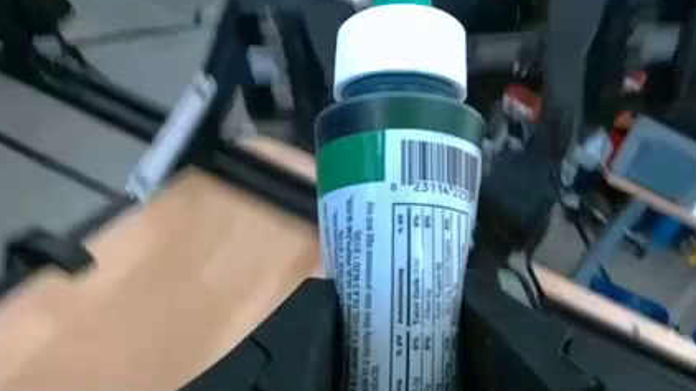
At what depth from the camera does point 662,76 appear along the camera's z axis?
21.0 cm

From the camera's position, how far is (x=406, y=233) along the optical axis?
8.7cm

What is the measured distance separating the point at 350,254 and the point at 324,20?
0.135m

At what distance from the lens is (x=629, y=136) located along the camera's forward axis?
205.0 cm

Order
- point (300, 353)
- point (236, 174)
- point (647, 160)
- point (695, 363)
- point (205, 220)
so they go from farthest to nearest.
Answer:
1. point (647, 160)
2. point (695, 363)
3. point (236, 174)
4. point (205, 220)
5. point (300, 353)

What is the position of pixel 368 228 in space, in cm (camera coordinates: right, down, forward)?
(0.3, 0.5, 8.9)

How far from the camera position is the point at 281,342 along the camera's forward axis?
0.073 metres

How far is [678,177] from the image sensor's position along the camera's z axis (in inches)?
79.74

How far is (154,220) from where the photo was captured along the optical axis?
505 mm

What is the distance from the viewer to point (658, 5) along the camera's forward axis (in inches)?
7.84

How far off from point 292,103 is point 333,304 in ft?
0.503

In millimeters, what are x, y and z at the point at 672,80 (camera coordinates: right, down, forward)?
(126, -45, 208)

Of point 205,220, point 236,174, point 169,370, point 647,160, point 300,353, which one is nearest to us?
point 300,353

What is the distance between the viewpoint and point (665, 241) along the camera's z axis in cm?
363.2

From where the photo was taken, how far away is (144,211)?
50.9 centimetres

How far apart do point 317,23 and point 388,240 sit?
0.136 m

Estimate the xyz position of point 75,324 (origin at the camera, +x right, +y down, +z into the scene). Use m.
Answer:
(-0.191, 0.090, 0.366)

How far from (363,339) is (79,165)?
218.0 cm

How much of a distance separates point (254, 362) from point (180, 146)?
0.525 metres

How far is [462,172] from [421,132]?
0.033 feet

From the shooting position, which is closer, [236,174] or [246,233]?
[246,233]

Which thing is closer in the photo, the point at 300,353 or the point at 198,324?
the point at 300,353

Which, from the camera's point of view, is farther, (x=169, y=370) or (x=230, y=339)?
(x=230, y=339)
